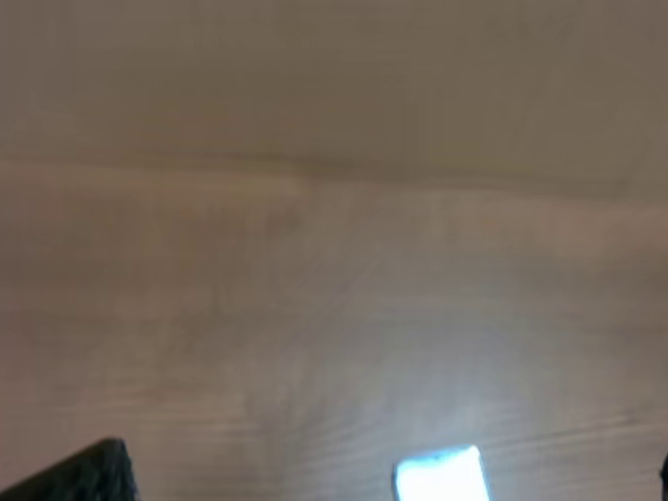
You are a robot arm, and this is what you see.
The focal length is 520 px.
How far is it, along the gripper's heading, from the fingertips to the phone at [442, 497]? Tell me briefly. Looking down the gripper's axis, the fingertips are behind the phone at [442, 497] by 23.7 centimeters.
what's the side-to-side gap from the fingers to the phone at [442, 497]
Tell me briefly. Measured sideways from the fingers, the position of the phone at [442, 497] is 5.0 centimeters right.
